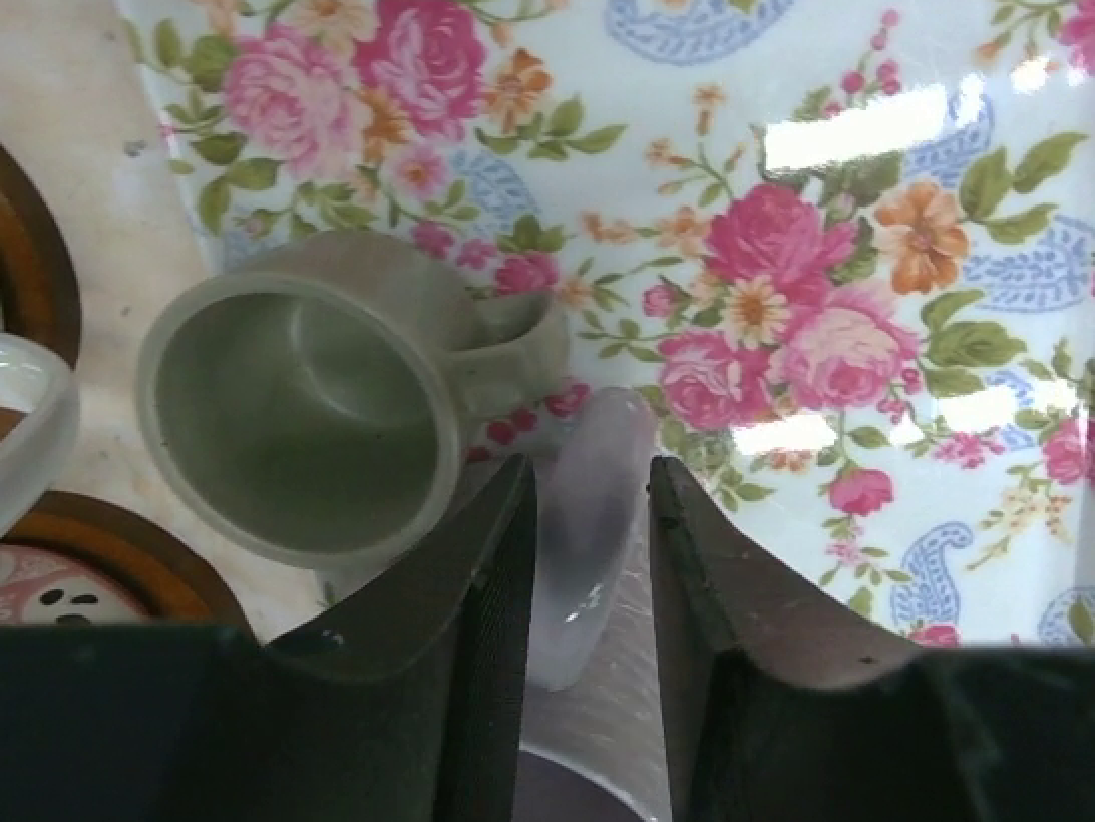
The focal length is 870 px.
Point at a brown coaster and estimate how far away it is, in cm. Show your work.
Pixel: (85, 528)
Opposite edges: (124, 588), (154, 525)
Size in pixels = sqrt((154 - 124)**2 + (588 - 525)**2) = 70 px
Real size ~ 2.0 cm
Depth = focal length * real size / size in pixels = 870 * 2.0 / 70 = 24.9 cm
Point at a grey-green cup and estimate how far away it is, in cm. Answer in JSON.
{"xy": [331, 365], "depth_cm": 21.5}
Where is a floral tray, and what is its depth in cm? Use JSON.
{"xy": [799, 117], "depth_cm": 18.6}
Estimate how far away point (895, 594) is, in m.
0.233
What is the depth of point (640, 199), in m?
0.197
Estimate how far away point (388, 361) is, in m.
0.214
